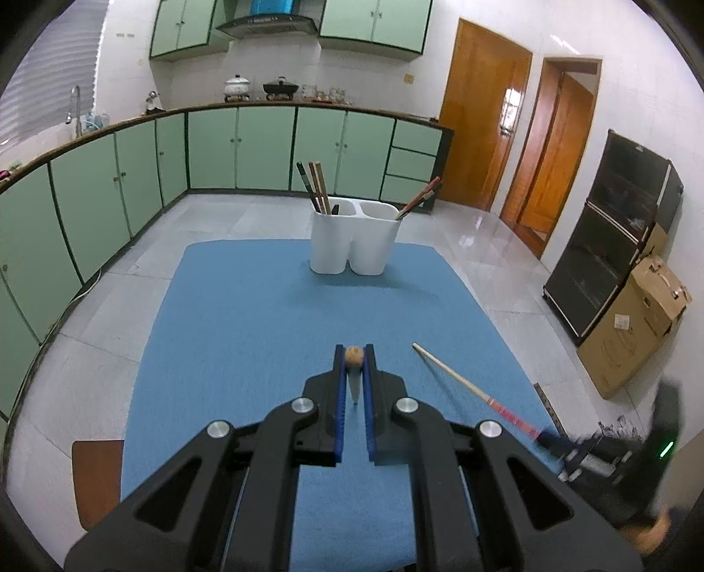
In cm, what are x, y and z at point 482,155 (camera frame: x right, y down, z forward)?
(136.3, -141.1, 237.6)

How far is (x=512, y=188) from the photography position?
2455mm

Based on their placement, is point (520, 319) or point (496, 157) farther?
point (496, 157)

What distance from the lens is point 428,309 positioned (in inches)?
18.35

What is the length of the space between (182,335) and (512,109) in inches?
126.11

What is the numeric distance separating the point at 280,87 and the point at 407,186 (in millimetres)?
1355

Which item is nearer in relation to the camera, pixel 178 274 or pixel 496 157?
pixel 178 274

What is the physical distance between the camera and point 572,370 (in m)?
1.042

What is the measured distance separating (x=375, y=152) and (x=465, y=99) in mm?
1223

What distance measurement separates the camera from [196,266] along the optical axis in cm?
45.6

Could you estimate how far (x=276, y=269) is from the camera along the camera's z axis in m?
0.485

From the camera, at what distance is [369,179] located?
6.687 feet

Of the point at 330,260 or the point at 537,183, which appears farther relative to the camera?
the point at 537,183

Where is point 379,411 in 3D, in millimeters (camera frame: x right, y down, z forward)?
(8, 40, 82)

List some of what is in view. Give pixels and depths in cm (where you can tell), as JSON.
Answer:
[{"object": "brown seat", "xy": [96, 479]}, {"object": "holder", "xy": [354, 246], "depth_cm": 47.4}, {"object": "red-ended chopstick", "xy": [474, 389], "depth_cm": 33.8}, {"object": "black cabinet", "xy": [616, 246]}, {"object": "cardboard box", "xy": [634, 325]}, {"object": "plain wooden chopstick", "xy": [354, 355]}]

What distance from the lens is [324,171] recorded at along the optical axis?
6.508 ft

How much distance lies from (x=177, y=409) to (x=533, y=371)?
1334 mm

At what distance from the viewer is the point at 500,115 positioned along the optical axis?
6.781ft
